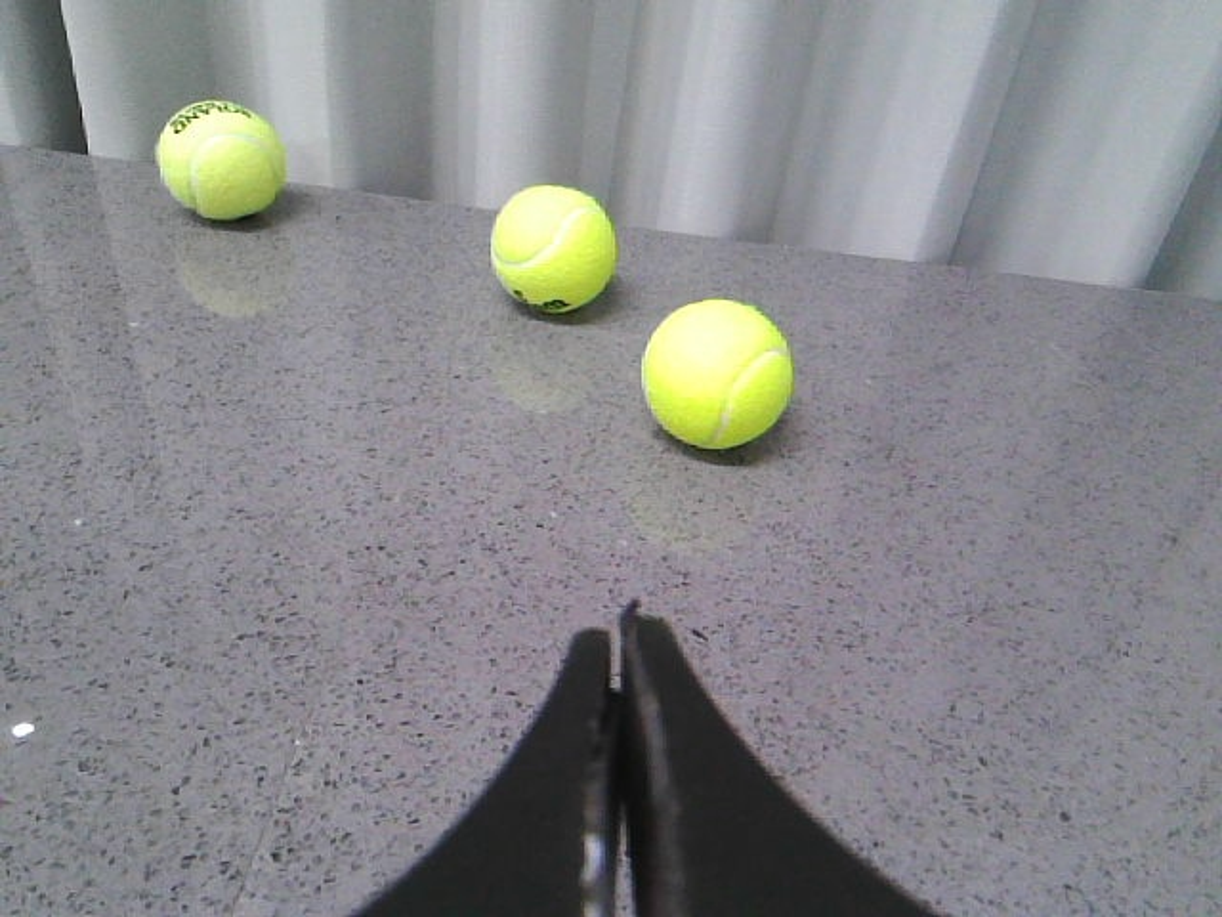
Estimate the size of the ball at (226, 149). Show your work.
Physical span ≈ 6.4 cm
Edge pixels: (193, 208), (249, 110)
Span in the image = √((249 - 193)² + (208 - 110)²) = 113 px
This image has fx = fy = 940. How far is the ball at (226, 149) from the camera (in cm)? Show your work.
Depth = focal length · physical span / span in the image = 940 · 6.4 / 113 = 53.2 cm
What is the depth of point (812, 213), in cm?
64.6
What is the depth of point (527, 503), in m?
0.38
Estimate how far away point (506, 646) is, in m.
0.32
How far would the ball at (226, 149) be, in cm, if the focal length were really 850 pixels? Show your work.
Depth = focal length · physical span / span in the image = 850 · 6.4 / 113 = 48.1 cm
